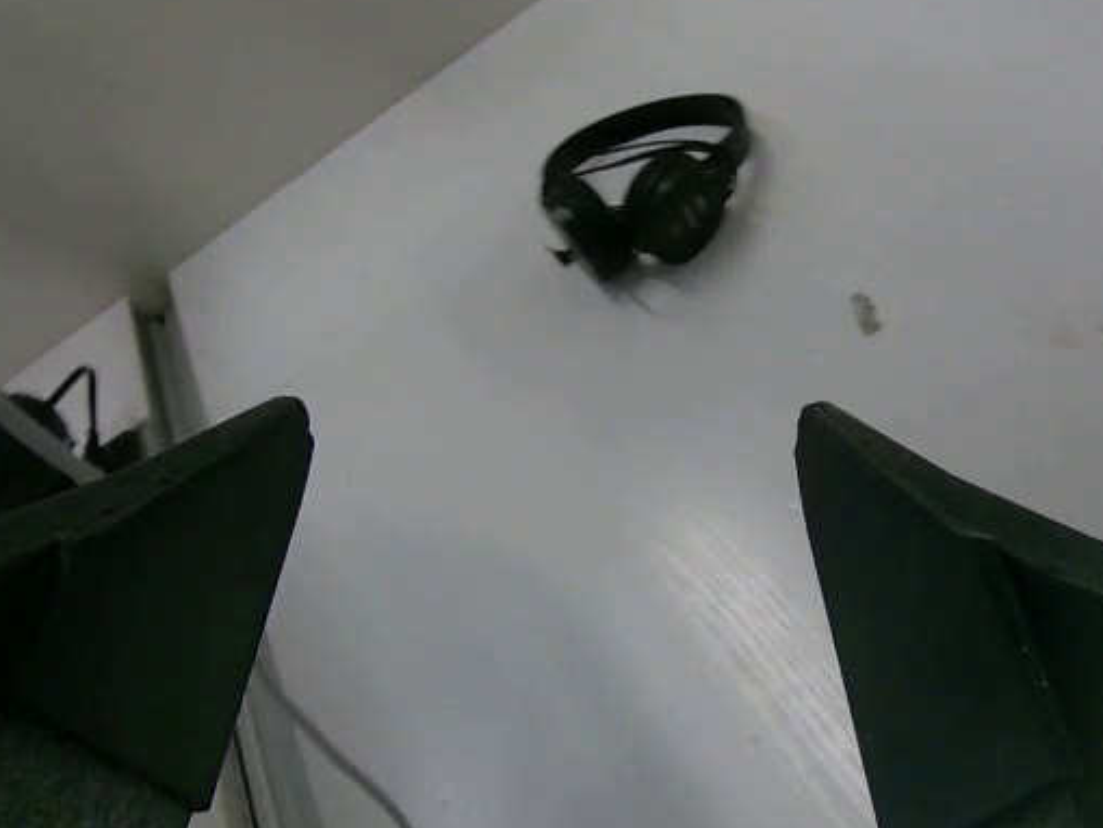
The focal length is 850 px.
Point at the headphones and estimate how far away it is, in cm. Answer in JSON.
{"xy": [666, 217], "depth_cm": 51.5}
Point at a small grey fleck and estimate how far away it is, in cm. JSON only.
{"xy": [863, 308], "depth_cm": 47.5}
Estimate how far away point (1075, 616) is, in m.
0.07
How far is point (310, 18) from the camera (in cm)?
77.5
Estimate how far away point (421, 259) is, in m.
0.67
